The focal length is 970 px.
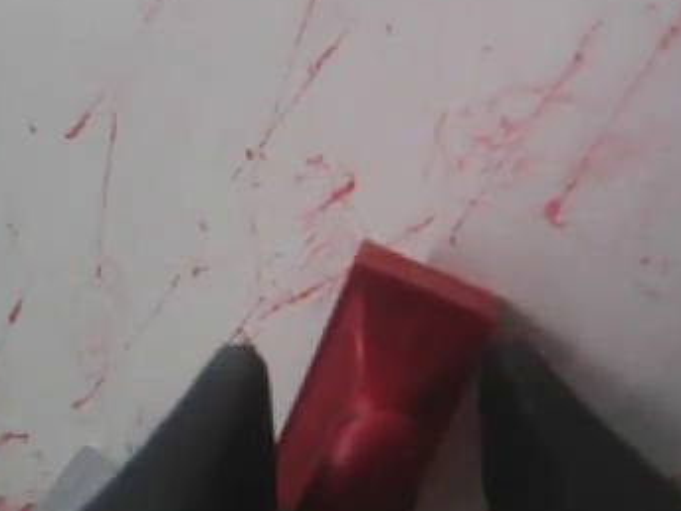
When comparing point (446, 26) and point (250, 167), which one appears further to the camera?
point (250, 167)

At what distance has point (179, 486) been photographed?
0.280 ft

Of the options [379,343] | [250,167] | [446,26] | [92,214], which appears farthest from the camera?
[92,214]

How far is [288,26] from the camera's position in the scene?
16.1 cm

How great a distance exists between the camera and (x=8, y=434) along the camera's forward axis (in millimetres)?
201

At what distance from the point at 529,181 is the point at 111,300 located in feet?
0.28

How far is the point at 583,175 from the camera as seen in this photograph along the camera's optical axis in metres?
0.13

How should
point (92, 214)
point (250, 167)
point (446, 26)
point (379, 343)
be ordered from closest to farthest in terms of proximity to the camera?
point (379, 343)
point (446, 26)
point (250, 167)
point (92, 214)

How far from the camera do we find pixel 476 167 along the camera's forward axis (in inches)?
5.56

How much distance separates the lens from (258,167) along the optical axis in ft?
0.54

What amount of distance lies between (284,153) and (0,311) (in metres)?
0.08

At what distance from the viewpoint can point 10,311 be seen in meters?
0.20

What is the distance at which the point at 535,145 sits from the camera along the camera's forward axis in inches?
5.36

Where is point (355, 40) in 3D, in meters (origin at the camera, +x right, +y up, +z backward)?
(0.002, 0.034, -0.153)

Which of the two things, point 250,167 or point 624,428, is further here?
point 250,167

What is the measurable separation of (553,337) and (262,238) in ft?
0.17

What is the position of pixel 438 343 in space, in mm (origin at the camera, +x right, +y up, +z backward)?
(12, -10, -117)

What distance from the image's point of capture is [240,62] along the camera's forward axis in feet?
0.55

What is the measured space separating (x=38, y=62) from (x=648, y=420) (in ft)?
0.45

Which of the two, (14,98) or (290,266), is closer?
(290,266)

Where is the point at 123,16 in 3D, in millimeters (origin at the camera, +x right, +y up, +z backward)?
(-41, 45, -183)

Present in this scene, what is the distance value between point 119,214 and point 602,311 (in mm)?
94
